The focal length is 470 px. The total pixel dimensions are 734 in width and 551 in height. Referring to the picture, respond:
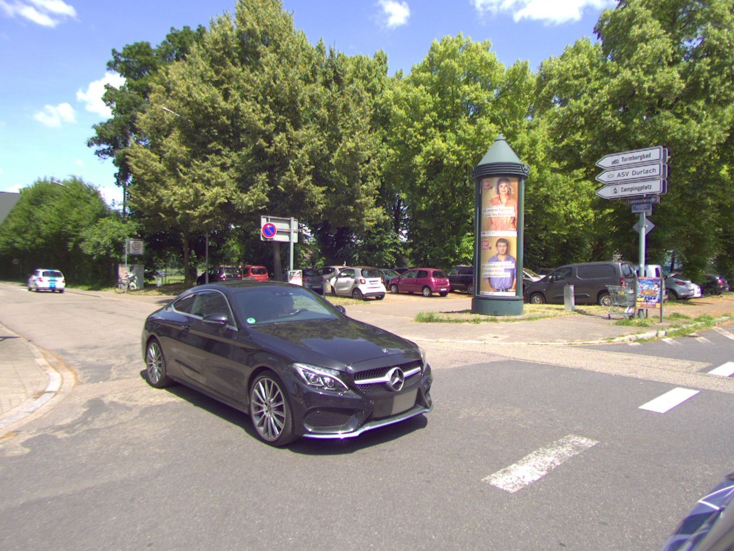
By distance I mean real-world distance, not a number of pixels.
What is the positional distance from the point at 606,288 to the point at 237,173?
15.6 meters

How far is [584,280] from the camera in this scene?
19.0 m

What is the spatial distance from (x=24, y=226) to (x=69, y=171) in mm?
6515

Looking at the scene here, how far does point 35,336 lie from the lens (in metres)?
10.2

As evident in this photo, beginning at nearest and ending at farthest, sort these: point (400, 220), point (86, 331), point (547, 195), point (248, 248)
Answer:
point (86, 331) < point (547, 195) < point (248, 248) < point (400, 220)

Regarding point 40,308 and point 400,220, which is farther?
point 400,220

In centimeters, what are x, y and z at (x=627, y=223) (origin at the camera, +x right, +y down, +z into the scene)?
(1190, -232, 2223)

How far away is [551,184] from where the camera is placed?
116 ft

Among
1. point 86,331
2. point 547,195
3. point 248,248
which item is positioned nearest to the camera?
point 86,331

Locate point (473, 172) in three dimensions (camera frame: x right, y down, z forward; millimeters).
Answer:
(3283, -3080, 14690)

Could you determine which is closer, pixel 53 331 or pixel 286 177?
pixel 53 331

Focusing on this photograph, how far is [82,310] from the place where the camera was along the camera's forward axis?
15.6 m

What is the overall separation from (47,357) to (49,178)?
147 ft

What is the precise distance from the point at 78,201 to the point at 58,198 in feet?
7.98

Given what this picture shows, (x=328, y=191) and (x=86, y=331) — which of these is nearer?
(x=86, y=331)

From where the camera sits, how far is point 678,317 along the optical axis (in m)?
14.7

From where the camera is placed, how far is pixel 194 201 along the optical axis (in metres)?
18.8

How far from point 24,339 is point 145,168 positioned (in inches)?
727

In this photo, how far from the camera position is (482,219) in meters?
14.3

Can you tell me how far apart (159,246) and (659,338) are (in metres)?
33.7

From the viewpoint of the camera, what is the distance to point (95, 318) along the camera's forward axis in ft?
43.6

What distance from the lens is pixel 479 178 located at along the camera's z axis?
14.4 m

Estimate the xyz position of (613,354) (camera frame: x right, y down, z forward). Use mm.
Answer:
(4633, 1419, 9131)
